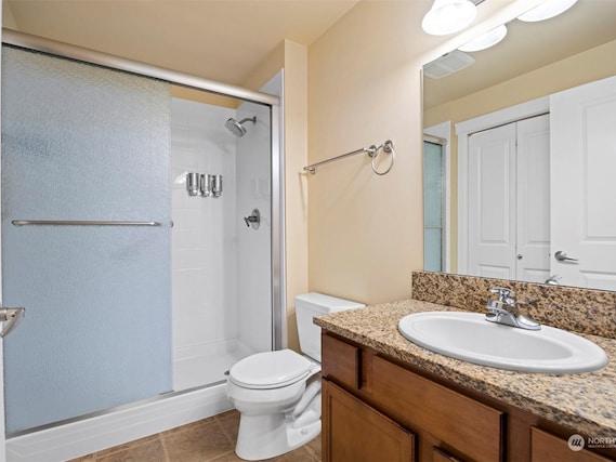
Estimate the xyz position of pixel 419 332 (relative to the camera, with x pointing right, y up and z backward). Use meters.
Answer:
(0.32, -0.29, -0.89)

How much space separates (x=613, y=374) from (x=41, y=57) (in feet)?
7.52

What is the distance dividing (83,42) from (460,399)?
2.72 meters

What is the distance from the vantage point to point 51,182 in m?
1.45

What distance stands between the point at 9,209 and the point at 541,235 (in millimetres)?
2128

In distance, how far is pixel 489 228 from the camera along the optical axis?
3.89 feet

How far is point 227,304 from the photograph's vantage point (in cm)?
279

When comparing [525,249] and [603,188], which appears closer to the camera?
[603,188]

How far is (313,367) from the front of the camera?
159 cm

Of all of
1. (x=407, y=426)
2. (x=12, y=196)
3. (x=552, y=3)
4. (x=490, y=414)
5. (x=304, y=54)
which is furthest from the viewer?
(x=304, y=54)

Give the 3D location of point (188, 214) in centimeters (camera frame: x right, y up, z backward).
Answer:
(-101, 14, -261)

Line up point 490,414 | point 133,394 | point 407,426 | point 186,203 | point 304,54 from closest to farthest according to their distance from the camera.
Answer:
point 490,414
point 407,426
point 133,394
point 304,54
point 186,203

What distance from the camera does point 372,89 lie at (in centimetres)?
162

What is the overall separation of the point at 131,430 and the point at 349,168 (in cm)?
183

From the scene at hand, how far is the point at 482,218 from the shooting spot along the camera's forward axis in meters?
1.21

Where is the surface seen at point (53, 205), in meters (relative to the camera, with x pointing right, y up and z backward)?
(-1.21, 0.12, -1.45)

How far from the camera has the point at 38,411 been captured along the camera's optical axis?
1442 millimetres

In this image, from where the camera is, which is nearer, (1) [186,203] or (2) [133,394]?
(2) [133,394]

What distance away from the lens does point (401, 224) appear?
148 centimetres

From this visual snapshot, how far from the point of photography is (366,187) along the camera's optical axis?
5.44 ft

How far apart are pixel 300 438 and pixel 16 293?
4.91 ft

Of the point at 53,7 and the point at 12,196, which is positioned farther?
the point at 53,7

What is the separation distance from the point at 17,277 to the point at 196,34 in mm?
1682
